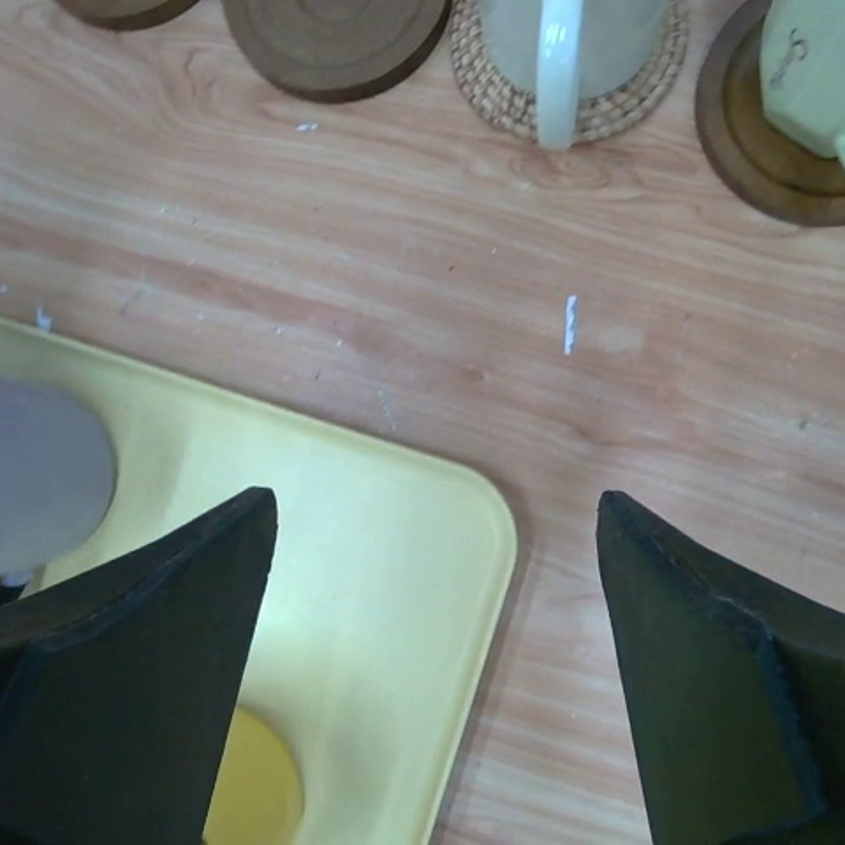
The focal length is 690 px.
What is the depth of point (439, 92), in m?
0.317
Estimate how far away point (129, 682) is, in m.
0.085
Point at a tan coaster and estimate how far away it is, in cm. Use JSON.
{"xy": [497, 101], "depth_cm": 30.9}
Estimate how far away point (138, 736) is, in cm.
8.7
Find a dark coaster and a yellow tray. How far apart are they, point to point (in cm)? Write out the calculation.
Dark coaster: pixel (324, 51), depth ≈ 31.4 cm
Yellow tray: pixel (395, 546), depth ≈ 30.1 cm
Gap across the image ≈ 22.8 cm
Depth gap = 31.4 − 30.1 = 1.3 cm
Straight-line distance = √(gap across the image² + depth gap²) = √(22.8² + 1.3²) = 22.8 cm
